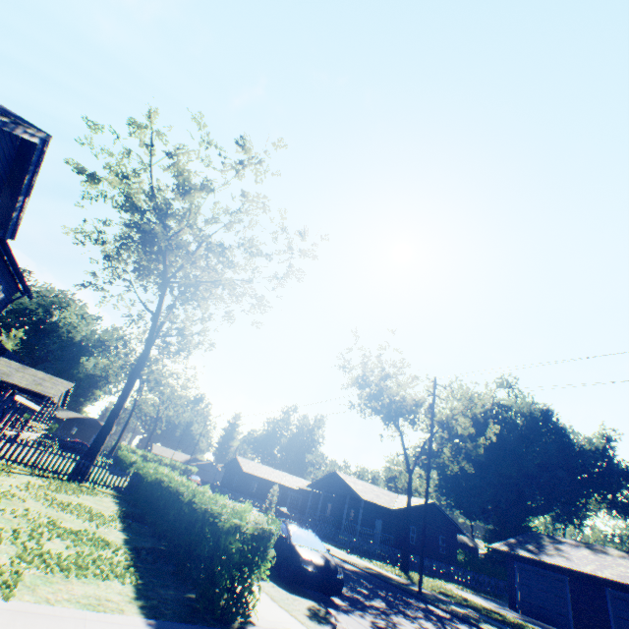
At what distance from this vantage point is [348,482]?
3538 cm

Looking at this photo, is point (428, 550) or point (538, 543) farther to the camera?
point (428, 550)

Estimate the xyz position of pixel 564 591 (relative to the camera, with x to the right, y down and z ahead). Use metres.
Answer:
(16.80, 18.58, 21.12)

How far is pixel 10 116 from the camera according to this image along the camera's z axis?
7.70 meters

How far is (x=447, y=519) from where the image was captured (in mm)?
38000

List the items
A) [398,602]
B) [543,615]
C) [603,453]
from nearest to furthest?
[398,602] < [543,615] < [603,453]

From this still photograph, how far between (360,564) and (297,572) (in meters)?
13.6

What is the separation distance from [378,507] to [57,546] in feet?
120

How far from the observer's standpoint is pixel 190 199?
20.3m

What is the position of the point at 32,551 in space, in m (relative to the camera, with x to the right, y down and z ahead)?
(-5.78, 4.88, 6.46)

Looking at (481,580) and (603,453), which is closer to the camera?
(481,580)

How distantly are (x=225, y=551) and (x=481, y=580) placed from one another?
37770mm

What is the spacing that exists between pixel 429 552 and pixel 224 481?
39137mm

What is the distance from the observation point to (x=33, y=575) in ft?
18.3

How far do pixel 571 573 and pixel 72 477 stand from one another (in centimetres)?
3217

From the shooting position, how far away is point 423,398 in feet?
94.3

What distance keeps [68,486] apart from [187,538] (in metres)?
11.9

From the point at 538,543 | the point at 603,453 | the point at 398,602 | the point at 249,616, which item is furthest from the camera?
the point at 603,453

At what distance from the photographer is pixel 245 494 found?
53.4m

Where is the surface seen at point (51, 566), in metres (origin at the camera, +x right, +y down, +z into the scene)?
(-5.09, 4.88, 6.09)

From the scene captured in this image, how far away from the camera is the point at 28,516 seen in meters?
8.65

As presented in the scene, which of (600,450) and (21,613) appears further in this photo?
(600,450)

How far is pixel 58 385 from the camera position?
3247cm
